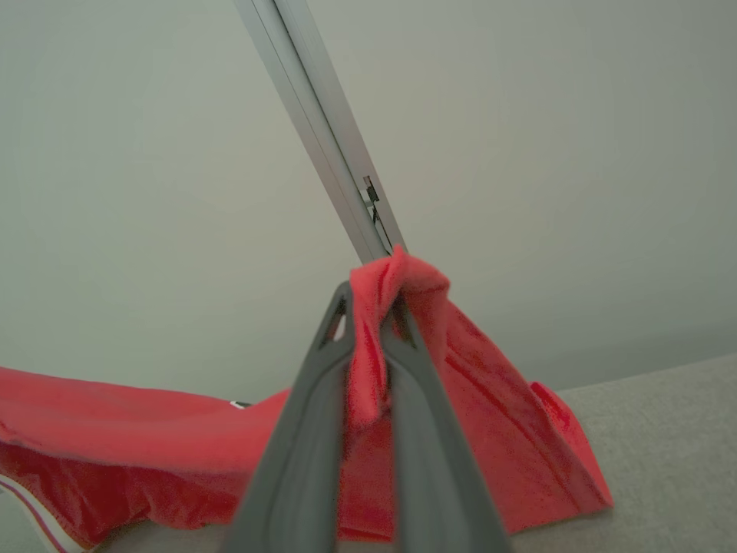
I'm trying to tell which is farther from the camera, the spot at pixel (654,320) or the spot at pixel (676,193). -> the spot at pixel (654,320)
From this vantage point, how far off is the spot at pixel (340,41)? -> 37.6 centimeters
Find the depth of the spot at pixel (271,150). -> 44.0 centimeters
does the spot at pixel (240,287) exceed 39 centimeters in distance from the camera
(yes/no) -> yes
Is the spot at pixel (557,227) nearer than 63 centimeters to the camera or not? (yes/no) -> yes
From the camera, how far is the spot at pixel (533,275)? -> 47.2 centimeters
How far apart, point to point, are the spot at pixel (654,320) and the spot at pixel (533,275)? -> 17.5 centimeters
